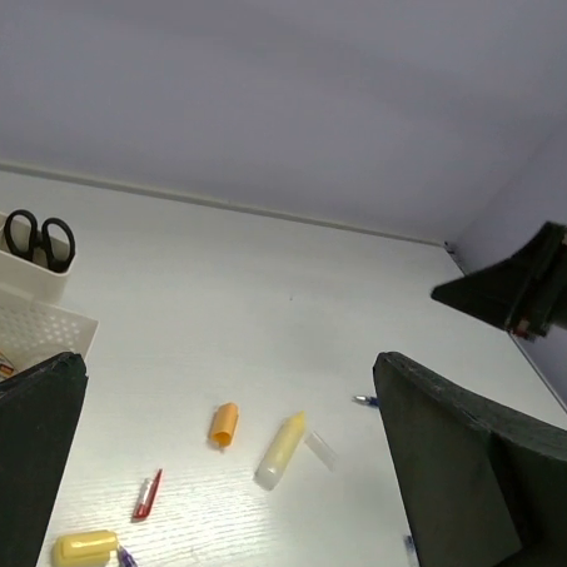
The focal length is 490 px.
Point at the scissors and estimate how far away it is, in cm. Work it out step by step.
Pixel: (39, 238)
Endpoints: (5, 224), (74, 253)
Span in pixels = sqrt((74 - 5)**2 + (253 - 224)**2) = 75 px
Real span ~ 6.0 cm
Distance = focal length * real span / span in pixels = 490 * 6.0 / 75 = 39.2 cm
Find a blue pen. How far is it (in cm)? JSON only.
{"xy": [128, 566], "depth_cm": 38.3}
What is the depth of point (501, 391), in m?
0.76
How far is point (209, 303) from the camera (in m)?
0.63
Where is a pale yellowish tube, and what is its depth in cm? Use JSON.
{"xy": [275, 459], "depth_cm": 50.0}
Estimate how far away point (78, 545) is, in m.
0.37
